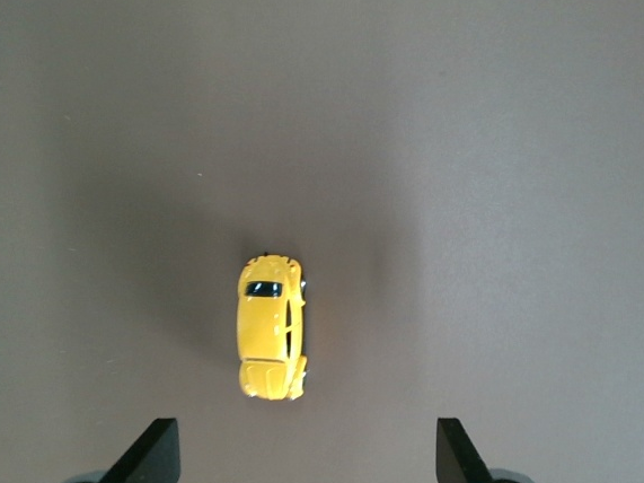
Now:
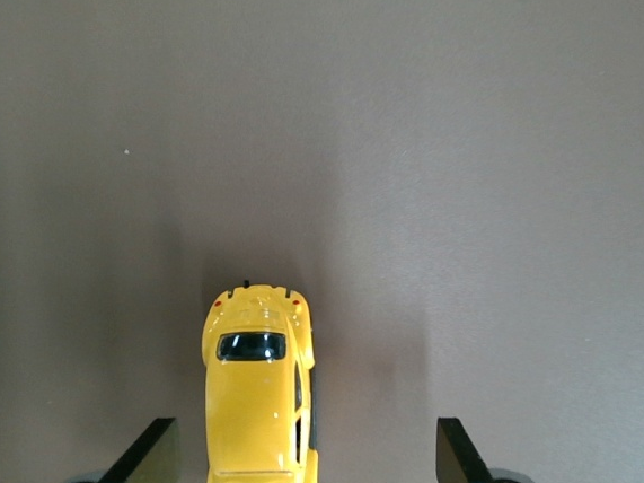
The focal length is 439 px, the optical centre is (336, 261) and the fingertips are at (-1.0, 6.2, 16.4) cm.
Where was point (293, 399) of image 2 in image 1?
[284, 320]
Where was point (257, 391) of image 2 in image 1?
[265, 315]
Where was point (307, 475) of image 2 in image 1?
[296, 370]
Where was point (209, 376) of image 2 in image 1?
[240, 305]
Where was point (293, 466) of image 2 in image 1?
[285, 358]
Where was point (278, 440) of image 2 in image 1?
[276, 343]
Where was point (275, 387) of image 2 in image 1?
[275, 313]
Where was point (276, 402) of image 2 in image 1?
[275, 321]
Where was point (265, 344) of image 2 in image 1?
[271, 289]
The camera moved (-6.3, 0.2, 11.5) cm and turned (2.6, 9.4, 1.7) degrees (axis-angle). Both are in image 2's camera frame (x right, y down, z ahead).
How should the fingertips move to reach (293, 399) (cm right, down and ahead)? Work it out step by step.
Same point in image 1: (284, 320)
Lens distortion: small
Corrected for the turn = (284, 320) rotated by (-2.6, -9.4, -1.7) degrees = (210, 345)
Disparity in x = 210 - 293 = -83 px
Pixels from centre = 210 - 336 = -126 px
Depth = (focal length · move right - pixels from centre · move ahead) / disparity = (439 · (-6.3) - (-126) · 11.5) / (-83) = (-2765.7 - (-1449)) / (-83) = -1316.7 / (-83) = 15.9 cm
Right of the camera = (x - centre x) · depth / focal length = (293 - 336) · 15.9 / 439 = -1.6 cm
Down from the camera = (y - centre y) · depth / focal length = (399 - 261) · 15.9 / 439 = 5.0 cm
From the fingertips = (right, down, depth) - fingertips = (-1.6, 5.0, 15.9) - (-1.0, 6.2, 16.4) = (-0.6, -1.2, -0.5) cm
If I closed now, would that point be between the fingertips? maybe
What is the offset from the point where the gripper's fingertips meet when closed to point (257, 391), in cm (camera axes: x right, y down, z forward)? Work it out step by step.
Same point in image 1: (265, 315)
Lens distortion: small
Corrected for the turn = (265, 315) rotated by (-2.6, -9.4, -1.7) degrees = (190, 341)
Disparity in x = 190 - 257 = -67 px
Pixels from centre = 190 - 336 = -146 px
Depth = (focal length · move right - pixels from centre · move ahead) / disparity = (439 · (-6.3) - (-146) · 11.5) / (-67) = (-2765.7 - (-1679)) / (-67) = -1086.7 / (-67) = 16.2 cm
Right of the camera = (x - centre x) · depth / focal length = (257 - 336) · 16.2 / 439 = -2.9 cm
Down from the camera = (y - centre y) · depth / focal length = (391 - 261) · 16.2 / 439 = 4.8 cm
From the fingertips = (right, down, depth) - fingertips = (-2.9, 4.8, 16.2) - (-1.0, 6.2, 16.4) = (-1.9, -1.4, -0.2) cm
If I closed now, would that point be between the fingertips? maybe
